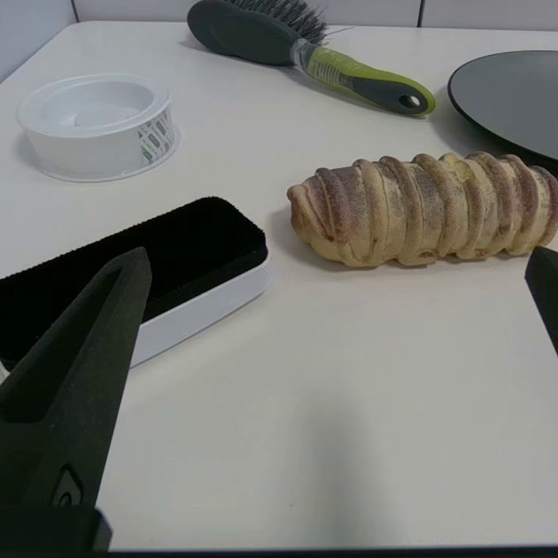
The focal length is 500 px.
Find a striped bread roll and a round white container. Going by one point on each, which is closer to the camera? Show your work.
Striped bread roll: at (470, 208), depth ≈ 25.6 cm
Round white container: at (108, 144), depth ≈ 32.0 cm
Compare the depths: 25.6 < 32.0
Closer to the camera: striped bread roll
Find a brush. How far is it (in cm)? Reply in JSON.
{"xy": [266, 32], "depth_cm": 46.2}
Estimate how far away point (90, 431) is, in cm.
8.3
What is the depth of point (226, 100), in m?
0.432
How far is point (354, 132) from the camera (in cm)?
39.2
